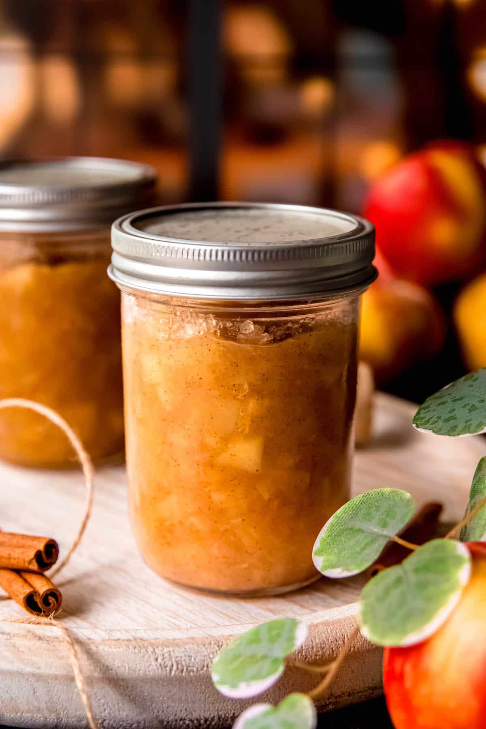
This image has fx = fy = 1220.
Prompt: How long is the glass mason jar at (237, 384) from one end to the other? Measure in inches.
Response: 4.3in

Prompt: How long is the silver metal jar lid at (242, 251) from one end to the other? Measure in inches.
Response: 2.8in

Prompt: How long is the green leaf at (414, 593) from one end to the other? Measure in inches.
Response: 1.3in

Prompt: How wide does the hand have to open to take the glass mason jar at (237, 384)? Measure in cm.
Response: 6.5cm

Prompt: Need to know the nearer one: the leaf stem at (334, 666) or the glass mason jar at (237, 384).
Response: the leaf stem

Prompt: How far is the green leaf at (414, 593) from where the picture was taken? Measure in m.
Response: 0.290m

